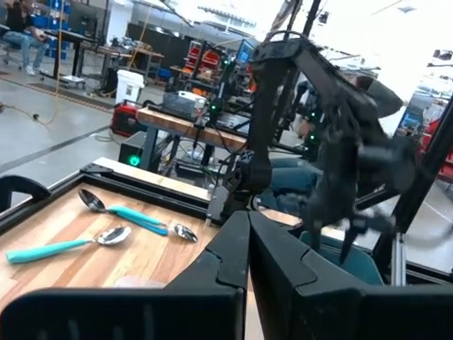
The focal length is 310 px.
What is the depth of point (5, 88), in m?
4.42
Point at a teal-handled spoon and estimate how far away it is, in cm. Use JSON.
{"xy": [112, 236], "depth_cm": 54.8}
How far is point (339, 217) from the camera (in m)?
0.48
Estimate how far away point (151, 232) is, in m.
0.61
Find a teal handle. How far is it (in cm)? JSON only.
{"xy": [18, 256], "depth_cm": 43.5}
